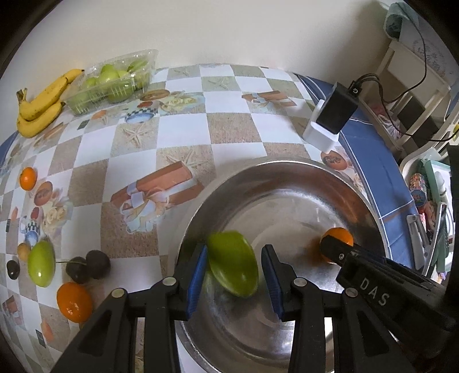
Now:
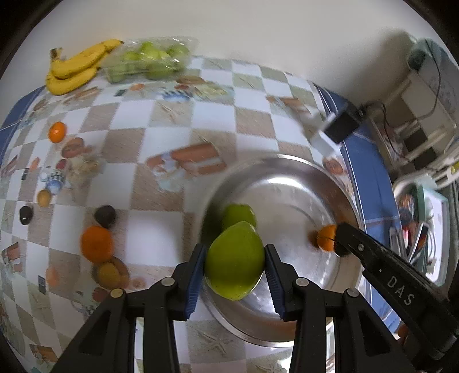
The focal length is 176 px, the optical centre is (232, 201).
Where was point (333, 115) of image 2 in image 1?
[322, 101]
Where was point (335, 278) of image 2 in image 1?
hidden
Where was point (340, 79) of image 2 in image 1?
[321, 63]
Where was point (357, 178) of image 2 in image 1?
[363, 168]
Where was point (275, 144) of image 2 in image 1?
[261, 148]
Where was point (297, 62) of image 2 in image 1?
[271, 52]
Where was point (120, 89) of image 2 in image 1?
[83, 120]
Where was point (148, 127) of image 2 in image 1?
[110, 158]
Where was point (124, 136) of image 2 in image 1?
[88, 173]
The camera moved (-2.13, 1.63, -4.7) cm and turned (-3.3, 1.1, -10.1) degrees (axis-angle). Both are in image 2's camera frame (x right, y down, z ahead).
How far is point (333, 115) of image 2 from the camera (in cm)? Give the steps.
In image 1: (322, 101)
Lens distortion: too large to triangulate
Depth by eye ≈ 29.2 cm
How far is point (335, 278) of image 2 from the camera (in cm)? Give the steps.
In image 1: hidden, so can't triangulate
Depth by eye ≈ 20.6 cm
